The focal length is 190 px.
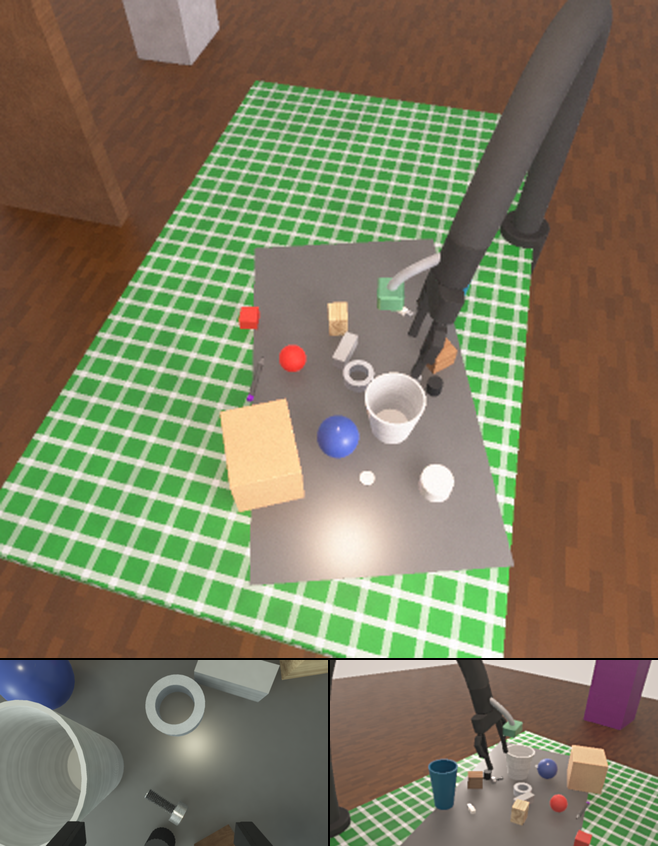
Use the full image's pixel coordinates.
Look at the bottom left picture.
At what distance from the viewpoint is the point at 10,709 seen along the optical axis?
11.2 cm

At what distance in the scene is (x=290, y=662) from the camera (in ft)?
0.468

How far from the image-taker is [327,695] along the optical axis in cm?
15.4

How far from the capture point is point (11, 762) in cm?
14.1

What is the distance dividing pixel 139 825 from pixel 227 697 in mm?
140

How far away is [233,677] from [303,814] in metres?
0.123

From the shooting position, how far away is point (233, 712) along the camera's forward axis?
166mm

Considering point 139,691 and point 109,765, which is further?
point 139,691

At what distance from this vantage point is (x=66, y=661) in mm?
163

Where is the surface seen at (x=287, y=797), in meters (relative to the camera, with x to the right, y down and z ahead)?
(0.102, 0.037, 0.160)

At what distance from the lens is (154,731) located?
0.585ft

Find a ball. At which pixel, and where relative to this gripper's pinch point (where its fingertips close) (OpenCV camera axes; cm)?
(37, 681), offset (-9.2, -9.3, 4.3)

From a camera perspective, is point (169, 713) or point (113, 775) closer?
point (113, 775)

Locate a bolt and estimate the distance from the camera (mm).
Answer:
[174,810], 157 mm

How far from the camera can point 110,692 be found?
0.608 ft

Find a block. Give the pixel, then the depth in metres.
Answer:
[237, 676], 0.142 metres

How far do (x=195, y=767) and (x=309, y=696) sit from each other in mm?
108

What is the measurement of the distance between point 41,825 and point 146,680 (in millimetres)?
142

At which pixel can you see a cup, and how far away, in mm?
(50, 772), 171 mm

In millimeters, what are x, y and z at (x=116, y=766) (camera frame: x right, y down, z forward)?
(-39, 11, 157)

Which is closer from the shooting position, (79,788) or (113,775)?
(113,775)
